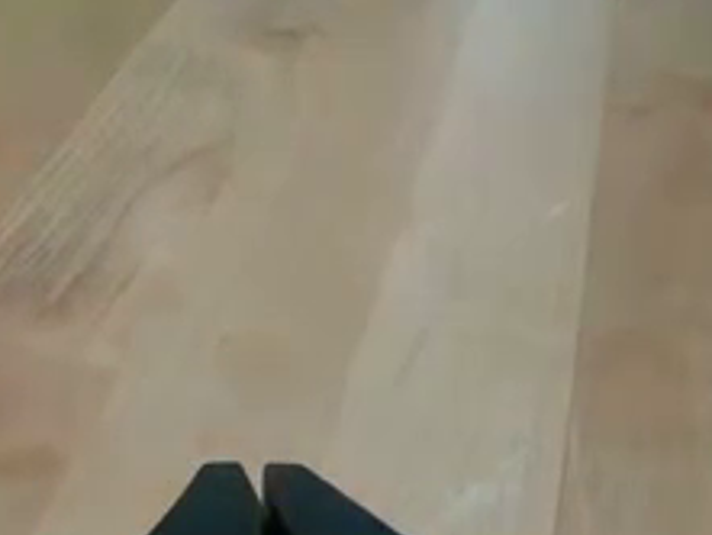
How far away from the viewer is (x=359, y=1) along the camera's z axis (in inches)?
14.44

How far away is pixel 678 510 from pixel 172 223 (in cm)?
13.0

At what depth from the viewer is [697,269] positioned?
28.2 centimetres

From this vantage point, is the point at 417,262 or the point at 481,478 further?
the point at 417,262

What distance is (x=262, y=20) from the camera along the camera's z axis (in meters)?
0.35

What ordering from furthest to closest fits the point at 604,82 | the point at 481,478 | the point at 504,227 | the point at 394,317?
the point at 604,82
the point at 504,227
the point at 394,317
the point at 481,478

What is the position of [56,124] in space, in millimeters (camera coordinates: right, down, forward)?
(-84, -40, 286)

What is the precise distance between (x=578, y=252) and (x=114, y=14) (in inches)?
6.50

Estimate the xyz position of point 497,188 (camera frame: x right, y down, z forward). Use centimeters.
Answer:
(3.6, -2.1, 29.6)

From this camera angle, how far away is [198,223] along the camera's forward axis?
262 millimetres

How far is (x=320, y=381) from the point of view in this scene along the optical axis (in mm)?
228

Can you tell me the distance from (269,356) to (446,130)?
110 mm

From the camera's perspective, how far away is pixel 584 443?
0.747 feet

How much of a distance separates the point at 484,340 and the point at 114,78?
138 millimetres

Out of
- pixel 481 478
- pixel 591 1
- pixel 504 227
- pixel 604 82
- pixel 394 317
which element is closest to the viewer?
pixel 481 478

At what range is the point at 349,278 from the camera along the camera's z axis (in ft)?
0.84

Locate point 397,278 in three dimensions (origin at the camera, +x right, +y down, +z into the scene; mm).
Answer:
(9, 3, 259)

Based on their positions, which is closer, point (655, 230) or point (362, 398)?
point (362, 398)

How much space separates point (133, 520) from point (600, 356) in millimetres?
116

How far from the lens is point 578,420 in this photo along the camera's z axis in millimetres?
233

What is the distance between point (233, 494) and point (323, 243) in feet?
0.57

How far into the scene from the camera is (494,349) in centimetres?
24.5
